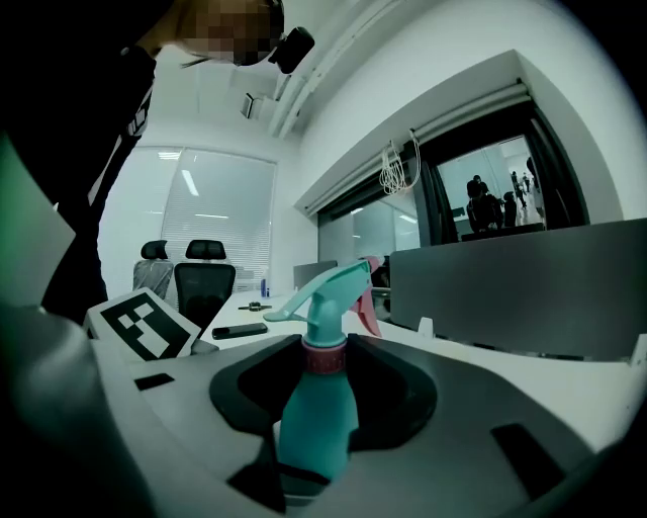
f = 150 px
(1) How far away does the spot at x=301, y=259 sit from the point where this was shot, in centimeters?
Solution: Roughly 184.4 centimeters from the viewpoint.
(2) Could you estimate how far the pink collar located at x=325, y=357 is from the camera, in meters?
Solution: Depth: 0.089 meters.
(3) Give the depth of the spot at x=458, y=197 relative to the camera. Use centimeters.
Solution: It's about 77.5 centimeters away.
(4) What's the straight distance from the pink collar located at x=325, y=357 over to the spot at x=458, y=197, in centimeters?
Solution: Looks like 120.9 centimeters.
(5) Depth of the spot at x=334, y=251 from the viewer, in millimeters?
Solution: That's 1945 millimeters.
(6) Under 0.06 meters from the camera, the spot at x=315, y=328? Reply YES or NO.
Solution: NO
